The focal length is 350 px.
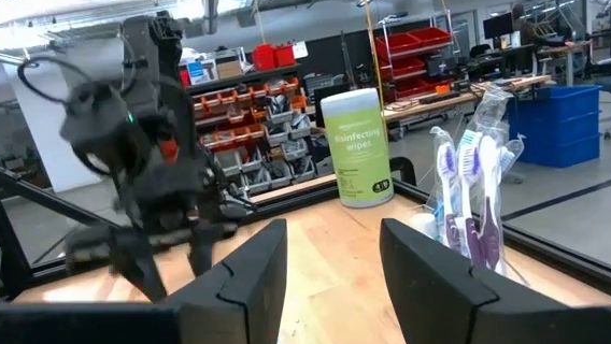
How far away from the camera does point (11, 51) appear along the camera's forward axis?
14.101ft

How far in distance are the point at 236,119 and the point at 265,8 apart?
3.399 m

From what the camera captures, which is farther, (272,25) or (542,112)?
(272,25)

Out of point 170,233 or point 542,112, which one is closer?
point 170,233

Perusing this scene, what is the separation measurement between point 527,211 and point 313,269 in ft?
7.457

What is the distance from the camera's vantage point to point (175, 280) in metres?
0.530

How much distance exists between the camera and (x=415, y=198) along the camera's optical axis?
635mm

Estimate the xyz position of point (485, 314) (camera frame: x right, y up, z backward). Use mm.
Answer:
(29, -23, -56)

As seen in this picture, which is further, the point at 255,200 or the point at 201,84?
the point at 201,84

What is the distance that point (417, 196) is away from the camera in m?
0.628

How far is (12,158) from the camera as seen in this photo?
188.82 inches

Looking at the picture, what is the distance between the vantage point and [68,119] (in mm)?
330

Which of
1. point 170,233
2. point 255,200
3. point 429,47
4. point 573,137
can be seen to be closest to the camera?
point 170,233

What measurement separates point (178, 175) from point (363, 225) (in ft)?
1.128

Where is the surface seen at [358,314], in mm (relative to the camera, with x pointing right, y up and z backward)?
(57, -154, -376)

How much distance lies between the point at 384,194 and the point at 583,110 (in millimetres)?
3048

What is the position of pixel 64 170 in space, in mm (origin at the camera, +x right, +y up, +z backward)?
(-3517, 23, -4969)

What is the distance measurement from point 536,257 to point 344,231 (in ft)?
0.882

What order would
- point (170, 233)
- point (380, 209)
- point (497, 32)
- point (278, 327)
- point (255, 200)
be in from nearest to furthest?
point (278, 327) → point (170, 233) → point (380, 209) → point (255, 200) → point (497, 32)

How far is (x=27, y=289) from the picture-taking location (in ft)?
2.023

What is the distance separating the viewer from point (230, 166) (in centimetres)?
229.7

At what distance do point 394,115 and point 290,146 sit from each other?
0.750 m

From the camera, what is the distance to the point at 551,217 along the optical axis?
7.044 ft
